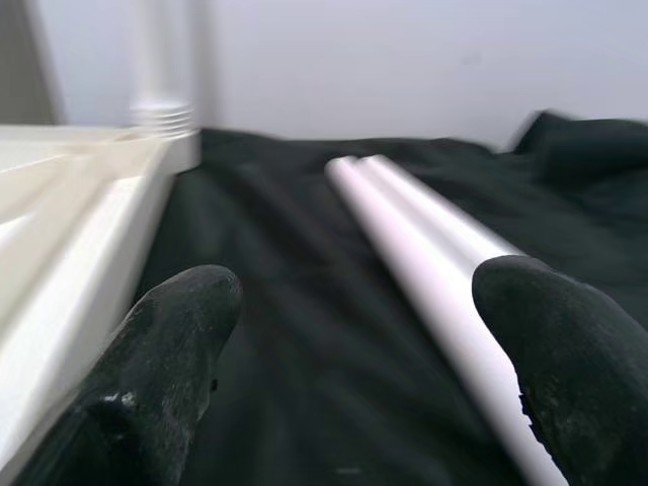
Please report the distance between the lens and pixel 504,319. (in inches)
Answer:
Around 3 inches.
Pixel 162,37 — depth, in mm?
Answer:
Looks like 418 millimeters.
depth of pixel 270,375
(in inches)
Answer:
7 inches from the camera.
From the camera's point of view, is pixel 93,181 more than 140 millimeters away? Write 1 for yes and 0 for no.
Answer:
1
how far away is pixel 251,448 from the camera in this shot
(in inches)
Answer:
It's roughly 6 inches from the lens.
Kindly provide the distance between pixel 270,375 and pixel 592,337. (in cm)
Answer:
roughly 15 centimeters
